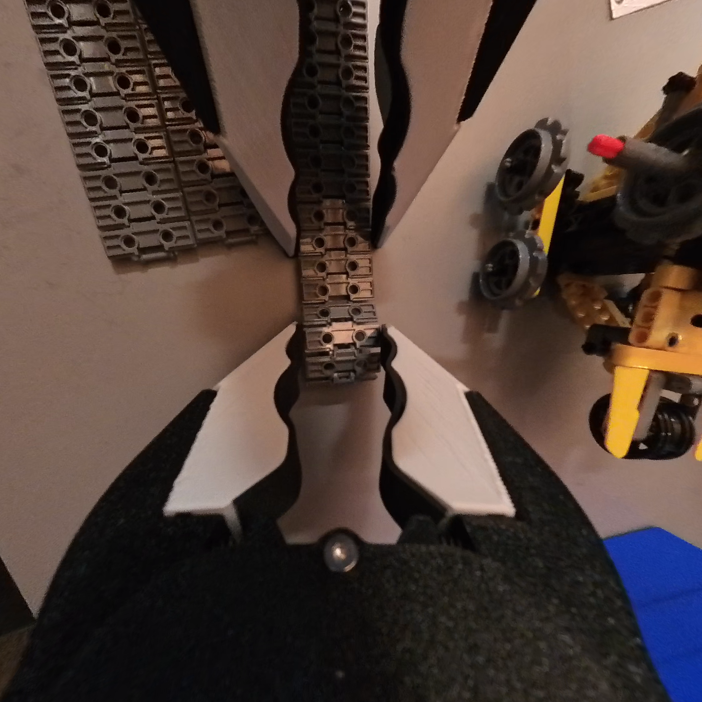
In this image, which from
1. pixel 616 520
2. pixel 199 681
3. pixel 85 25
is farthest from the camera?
pixel 616 520

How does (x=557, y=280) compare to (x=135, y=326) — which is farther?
(x=557, y=280)

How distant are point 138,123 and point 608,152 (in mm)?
172

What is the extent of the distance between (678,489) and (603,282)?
7.49 inches

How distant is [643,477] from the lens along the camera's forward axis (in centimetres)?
23.7

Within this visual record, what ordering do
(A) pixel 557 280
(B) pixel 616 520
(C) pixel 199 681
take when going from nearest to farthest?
(C) pixel 199 681 < (A) pixel 557 280 < (B) pixel 616 520

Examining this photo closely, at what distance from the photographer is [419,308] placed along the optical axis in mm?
178

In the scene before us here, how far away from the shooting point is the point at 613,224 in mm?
135

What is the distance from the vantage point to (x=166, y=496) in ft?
0.208

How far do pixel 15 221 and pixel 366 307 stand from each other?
0.160 m

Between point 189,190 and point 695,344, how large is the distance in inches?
8.80

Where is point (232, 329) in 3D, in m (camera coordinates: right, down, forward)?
(-0.062, -0.011, 0.159)

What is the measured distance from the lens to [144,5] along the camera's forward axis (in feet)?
0.226

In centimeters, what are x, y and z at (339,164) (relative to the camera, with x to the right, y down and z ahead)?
(-0.6, -9.0, 14.9)

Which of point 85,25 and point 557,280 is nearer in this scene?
point 85,25

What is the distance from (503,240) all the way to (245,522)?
16.4 cm

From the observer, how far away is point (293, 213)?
0.130 meters

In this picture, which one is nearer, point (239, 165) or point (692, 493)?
point (239, 165)

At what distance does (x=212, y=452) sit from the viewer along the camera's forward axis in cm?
7.3

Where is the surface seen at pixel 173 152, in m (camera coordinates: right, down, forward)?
(-0.078, -0.087, 0.135)

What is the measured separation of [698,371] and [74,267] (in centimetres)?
27.5

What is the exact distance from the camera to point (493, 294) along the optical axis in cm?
16.6

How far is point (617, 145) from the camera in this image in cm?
8.7
